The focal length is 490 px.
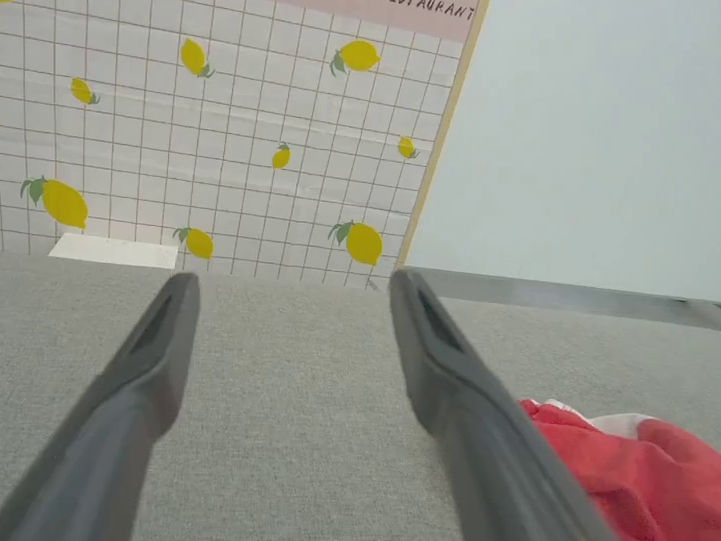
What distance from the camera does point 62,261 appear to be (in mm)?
407

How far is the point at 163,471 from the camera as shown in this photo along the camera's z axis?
9.77 inches

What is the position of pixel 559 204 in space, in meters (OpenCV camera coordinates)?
(0.480, -0.166, 1.315)

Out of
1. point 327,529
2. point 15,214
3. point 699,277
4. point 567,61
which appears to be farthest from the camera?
point 699,277

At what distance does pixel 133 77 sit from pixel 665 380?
84.2 cm

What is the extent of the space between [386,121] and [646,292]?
1021mm

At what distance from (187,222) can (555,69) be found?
85.1cm

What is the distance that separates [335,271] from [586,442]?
79.9 cm

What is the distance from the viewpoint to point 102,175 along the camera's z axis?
85.1cm

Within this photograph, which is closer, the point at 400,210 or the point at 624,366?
the point at 624,366

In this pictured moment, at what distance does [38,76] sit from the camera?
2.440ft

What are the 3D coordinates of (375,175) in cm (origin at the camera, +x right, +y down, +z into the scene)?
(2.5, -18.9, 99.2)

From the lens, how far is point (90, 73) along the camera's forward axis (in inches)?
30.14

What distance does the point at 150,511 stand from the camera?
0.748 ft

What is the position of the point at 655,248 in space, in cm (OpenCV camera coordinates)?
(78.0, -6.2, 146.8)

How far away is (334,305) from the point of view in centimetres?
46.1

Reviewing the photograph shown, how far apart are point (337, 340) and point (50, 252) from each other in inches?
26.84

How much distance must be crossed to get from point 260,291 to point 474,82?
0.843m

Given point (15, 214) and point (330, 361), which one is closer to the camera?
point (330, 361)

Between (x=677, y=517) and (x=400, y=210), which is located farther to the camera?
(x=400, y=210)

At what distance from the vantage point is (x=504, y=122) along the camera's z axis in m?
1.165

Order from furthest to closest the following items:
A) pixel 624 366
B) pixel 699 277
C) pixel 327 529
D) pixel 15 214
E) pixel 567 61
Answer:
pixel 699 277 → pixel 567 61 → pixel 15 214 → pixel 624 366 → pixel 327 529

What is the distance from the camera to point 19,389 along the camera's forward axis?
263mm
